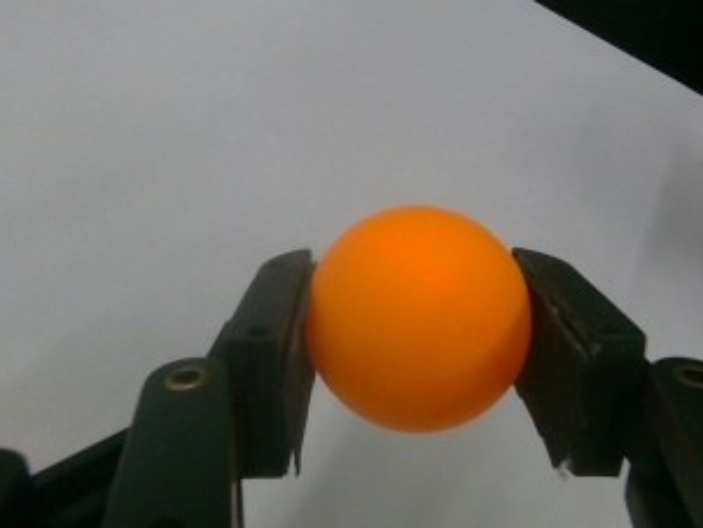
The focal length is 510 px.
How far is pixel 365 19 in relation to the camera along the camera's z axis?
0.32m

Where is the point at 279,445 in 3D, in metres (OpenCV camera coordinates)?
(-0.010, 0.026, 0.072)

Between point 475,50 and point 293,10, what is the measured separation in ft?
0.39

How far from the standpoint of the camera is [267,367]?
67 mm

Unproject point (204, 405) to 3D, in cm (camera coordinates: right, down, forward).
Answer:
(-1.8, 1.7, 6.1)

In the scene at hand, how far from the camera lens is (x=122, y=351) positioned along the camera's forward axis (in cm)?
16.9

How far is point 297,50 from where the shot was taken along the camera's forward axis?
284 mm

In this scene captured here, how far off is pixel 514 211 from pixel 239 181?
13.4 cm

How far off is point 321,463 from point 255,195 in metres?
0.11

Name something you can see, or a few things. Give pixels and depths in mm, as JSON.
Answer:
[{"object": "tabletop", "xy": [103, 132], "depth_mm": 219}]

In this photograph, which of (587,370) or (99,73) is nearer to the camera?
(587,370)

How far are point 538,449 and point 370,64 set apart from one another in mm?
221

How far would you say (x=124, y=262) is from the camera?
18.8cm

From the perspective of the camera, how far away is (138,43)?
256 mm

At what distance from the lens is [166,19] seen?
0.890ft

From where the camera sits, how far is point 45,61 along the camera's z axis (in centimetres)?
23.4

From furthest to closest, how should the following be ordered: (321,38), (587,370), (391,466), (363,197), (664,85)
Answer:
1. (664,85)
2. (321,38)
3. (363,197)
4. (391,466)
5. (587,370)

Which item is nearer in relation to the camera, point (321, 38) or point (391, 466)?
point (391, 466)
